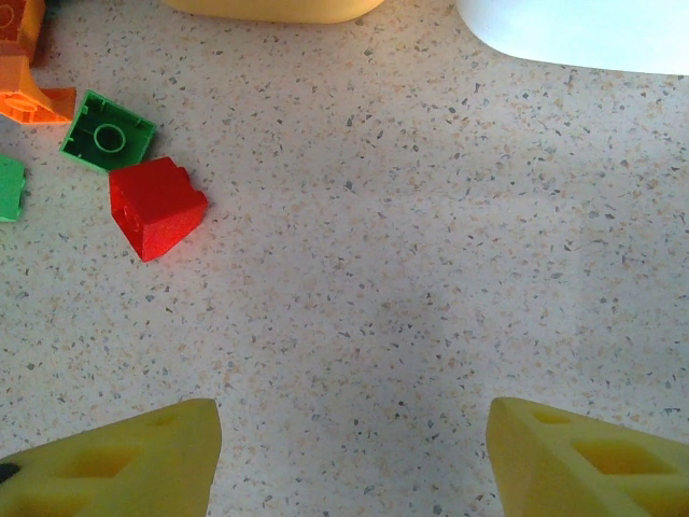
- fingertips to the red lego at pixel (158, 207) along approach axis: 10.6 cm
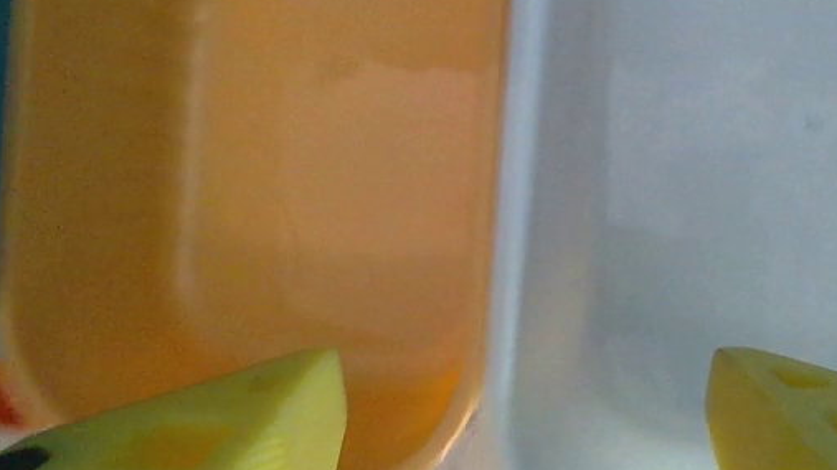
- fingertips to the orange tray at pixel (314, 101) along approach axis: 15.7 cm
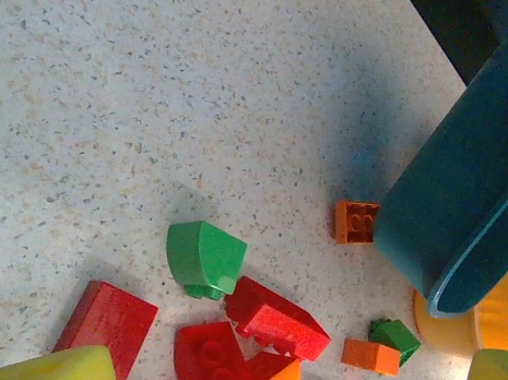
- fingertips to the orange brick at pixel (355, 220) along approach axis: 21.9 cm
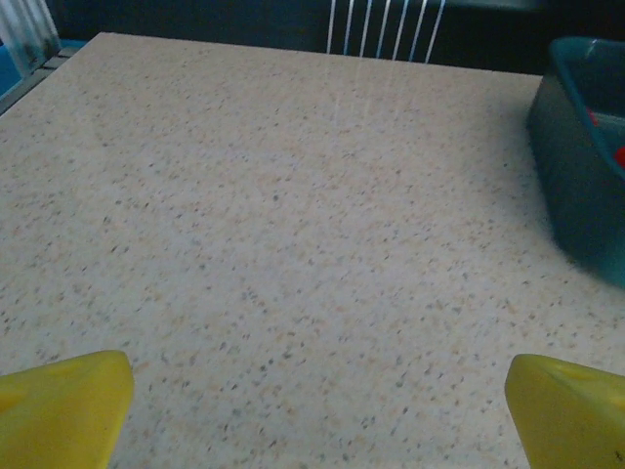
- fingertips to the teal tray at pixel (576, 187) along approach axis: 14.8 cm
